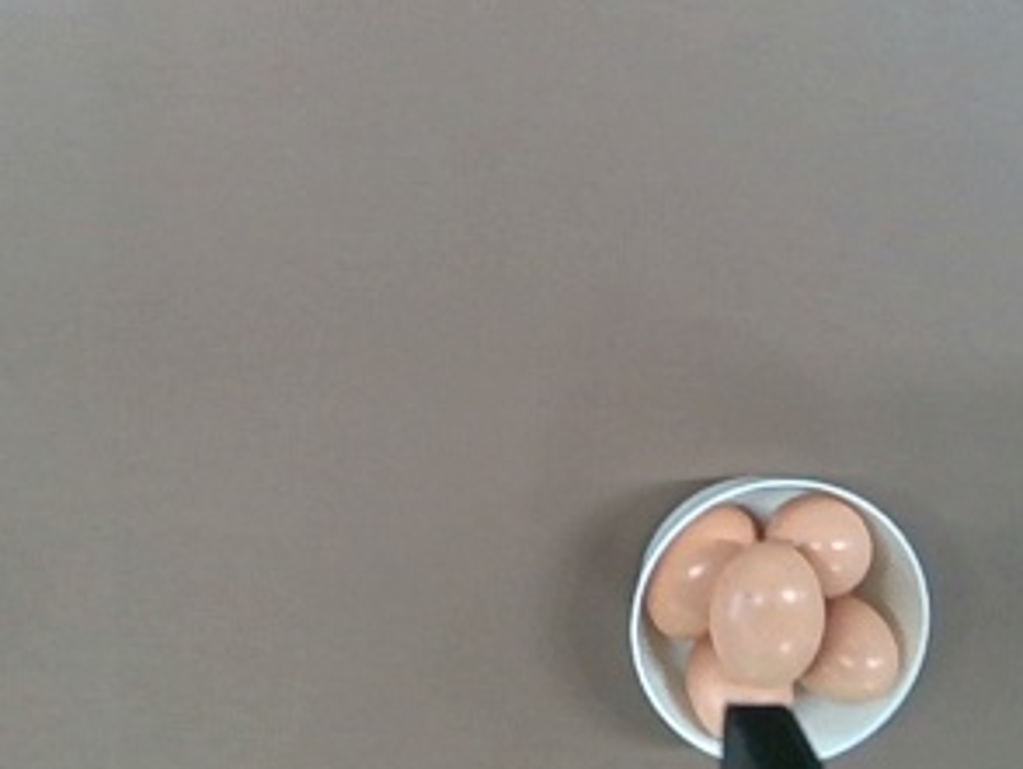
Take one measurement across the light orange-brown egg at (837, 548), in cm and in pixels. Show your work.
Actual size: about 4.0 cm
Endpoints: (790, 504), (866, 575)
Size in pixels = sqrt((866 - 790)^2 + (575 - 504)^2) = 104 px
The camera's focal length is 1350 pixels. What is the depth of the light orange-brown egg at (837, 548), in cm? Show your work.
Distance from the camera = focal length * actual size / size in pixels = 1350 * 4.0 / 104 = 51.9 cm
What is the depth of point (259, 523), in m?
0.570
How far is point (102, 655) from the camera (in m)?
0.575
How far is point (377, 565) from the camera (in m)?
0.573
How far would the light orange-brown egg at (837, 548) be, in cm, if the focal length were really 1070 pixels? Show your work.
Distance from the camera = focal length * actual size / size in pixels = 1070 * 4.0 / 104 = 41.2 cm
